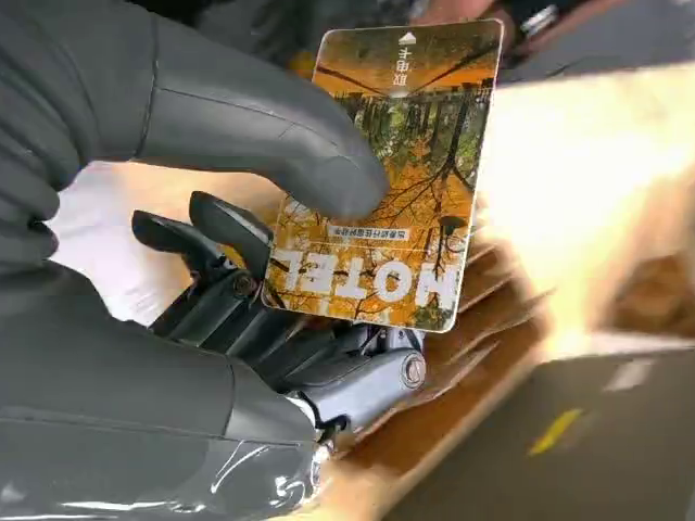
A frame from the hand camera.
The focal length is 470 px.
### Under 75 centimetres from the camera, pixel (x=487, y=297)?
yes

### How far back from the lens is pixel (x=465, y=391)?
31.3 centimetres

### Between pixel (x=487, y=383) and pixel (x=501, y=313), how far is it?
6.6 centimetres

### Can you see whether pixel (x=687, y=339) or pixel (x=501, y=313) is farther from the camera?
pixel (x=687, y=339)

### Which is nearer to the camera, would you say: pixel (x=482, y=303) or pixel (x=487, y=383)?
pixel (x=487, y=383)

